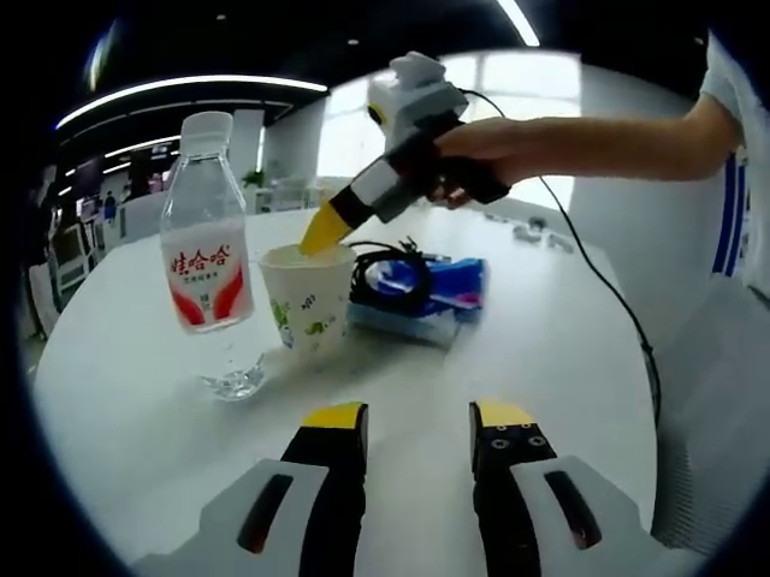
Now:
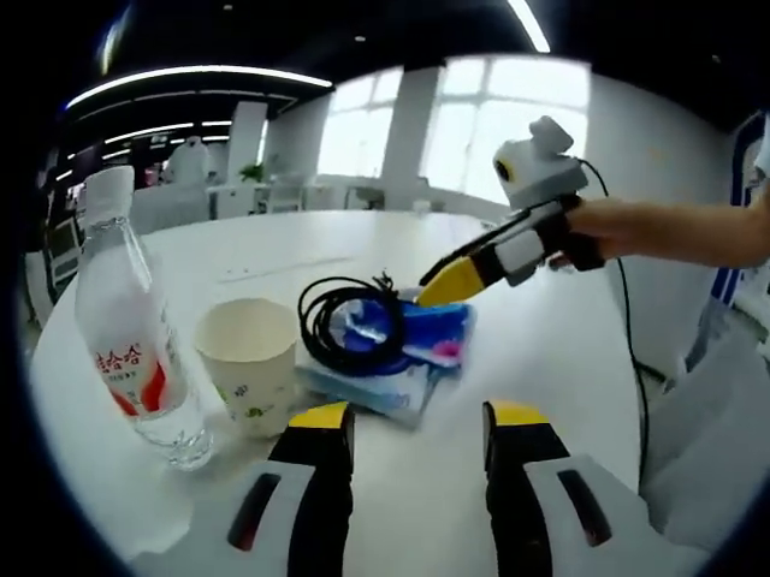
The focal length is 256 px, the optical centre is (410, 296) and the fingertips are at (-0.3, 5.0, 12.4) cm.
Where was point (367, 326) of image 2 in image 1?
[397, 281]
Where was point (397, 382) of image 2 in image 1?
[429, 318]
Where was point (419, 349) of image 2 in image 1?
[444, 296]
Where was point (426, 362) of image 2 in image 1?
[451, 306]
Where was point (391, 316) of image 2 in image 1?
[417, 271]
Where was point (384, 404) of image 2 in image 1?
[420, 330]
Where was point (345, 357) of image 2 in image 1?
[383, 299]
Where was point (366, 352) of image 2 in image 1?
[399, 296]
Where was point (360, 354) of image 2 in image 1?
[394, 296]
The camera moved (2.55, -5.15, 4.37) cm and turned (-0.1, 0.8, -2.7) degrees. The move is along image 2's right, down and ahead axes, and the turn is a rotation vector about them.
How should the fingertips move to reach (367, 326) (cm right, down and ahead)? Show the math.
In image 1: (397, 281)
Lens distortion: small
Corrected for the turn = (397, 281) rotated by (0.1, -0.8, 2.7) degrees = (394, 280)
Shift in y = 280 - 326 = -46 px
Pixels from centre = 280 - 296 = -16 px
Depth = (focal length * move down - pixels from centre * move ahead) / shift = (256 * (-5.15) - (-16) * 4.37) / (-46) = (-1318.4 - (-69.92)) / (-46) = -1248.48 / (-46) = 27.1 cm
Right of the camera ≈ -4.7 cm
Down from the camera ≈ 3.3 cm
Offset = (right, down, depth) - fingertips = (-4.7, 3.3, 27.1) - (-0.3, 5.0, 12.4) = (-4.4, -1.7, 14.7) cm
If I closed now, would that point be between the fingertips? no
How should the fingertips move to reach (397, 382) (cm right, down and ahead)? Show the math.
In image 1: (429, 318)
Lens distortion: small
Corrected for the turn = (429, 318) rotated by (0.1, -0.8, 2.7) degrees = (424, 318)
Shift in y = 318 - 382 = -64 px
Pixels from centre = 318 - 296 = 22 px
Depth = (focal length * move down - pixels from centre * move ahead) / shift = (256 * (-5.15) - 22 * 4.37) / (-64) = (-1318.4 - 96.14) / (-64) = -1414.54 / (-64) = 22.1 cm
Right of the camera ≈ -1.2 cm
Down from the camera ≈ 7.9 cm
Offset = (right, down, depth) - fingertips = (-1.2, 7.9, 22.1) - (-0.3, 5.0, 12.4) = (-0.9, 2.9, 9.7) cm
If I closed now, would that point be between the fingertips? no
